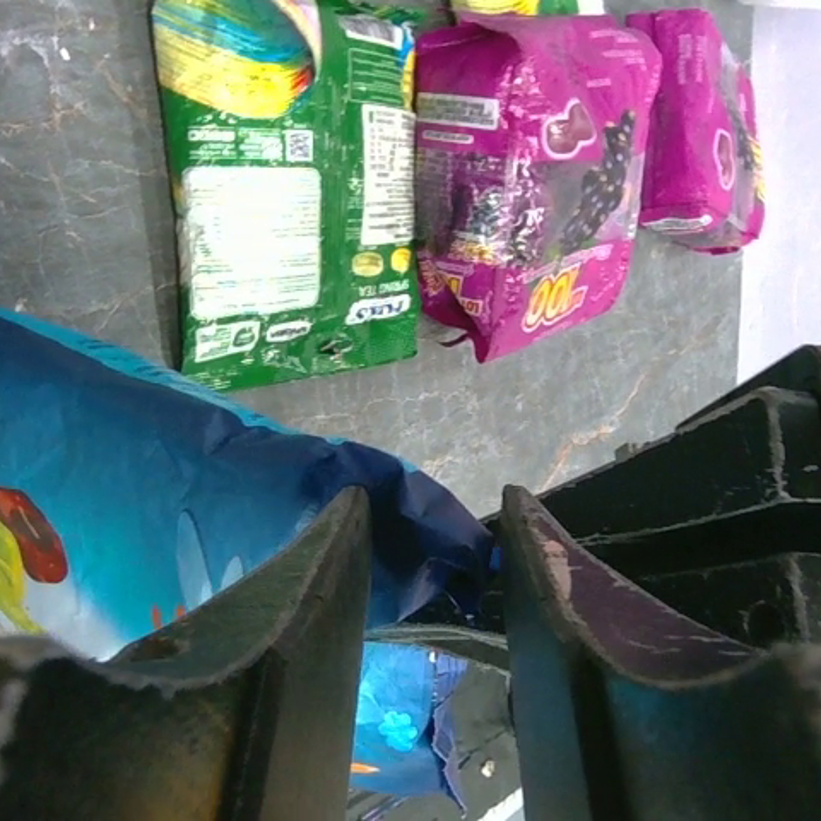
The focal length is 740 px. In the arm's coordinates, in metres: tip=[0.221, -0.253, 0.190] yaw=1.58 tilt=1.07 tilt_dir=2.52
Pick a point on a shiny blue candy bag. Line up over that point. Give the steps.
Shiny blue candy bag: pixel (115, 491)
Where the gripper would land: (75, 434)
Error right in the image: about -0.039 m (measured in the arm's xy plane; from this camera angle, the point appears right of the landing spot)
Error up in the image: about 0.001 m
Image right, in the arm's axes = (cos(yaw), sin(yaw)) = (cos(1.58), sin(1.58)) = (-0.009, 1.000)
Image up, in the arm's axes = (-sin(yaw), cos(yaw)) = (-1.000, -0.009)
Move = error right * image right + error up * image up = -0.039 * (-0.009, 1.000) + 0.001 * (-1.000, -0.009) = (-0.001, -0.039) m
Goal = tip + move = (0.221, -0.253) + (-0.001, -0.039) = (0.220, -0.292) m
Length of the move = sqrt((-0.001)^2 + (-0.039)^2) = 0.039 m
Lined up before the move (within 0.02 m)? 0.039 >= 0.02, so no
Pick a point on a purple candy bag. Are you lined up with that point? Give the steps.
Purple candy bag: pixel (534, 84)
Where the gripper would land: (75, 434)
Error right in the image: about 0.167 m
Error up in the image: about 0.144 m
Image right, in the arm's axes = (cos(yaw), sin(yaw)) = (cos(1.58), sin(1.58)) = (-0.009, 1.000)
Image up, in the arm's axes = (-sin(yaw), cos(yaw)) = (-1.000, -0.009)
Move = error right * image right + error up * image up = 0.167 * (-0.009, 1.000) + 0.144 * (-1.000, -0.009) = (-0.146, 0.166) m
Goal = tip + move = (0.221, -0.253) + (-0.146, 0.166) = (0.075, -0.087) m
Length of the move = sqrt((-0.146)^2 + 0.166^2) = 0.221 m
Lined up (within 0.02 m)? 0.221 >= 0.02, so no
